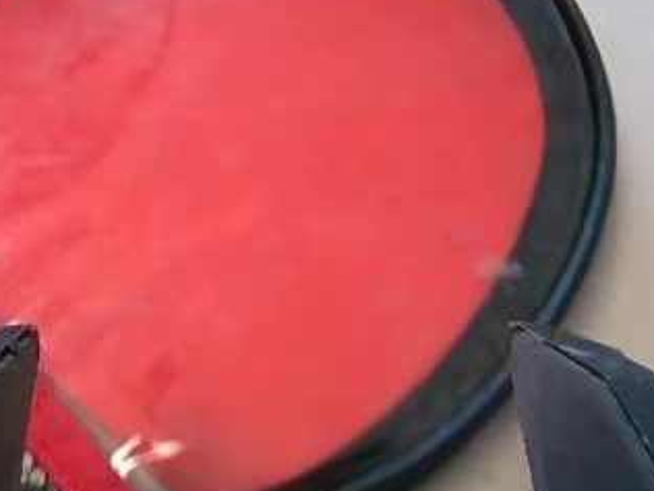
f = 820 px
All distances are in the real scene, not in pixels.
Euclidean the spot at <46, 90>–the spot at <181, 98>: 3.5 centimeters
true distance the spot at <323, 313> to the spot at <541, 264>: 4.6 centimeters
camera-to-spot at <338, 249> distance: 17.6 centimeters
closer one (the spot at <611, 409>, the spot at <46, 90>): The spot at <611, 409>
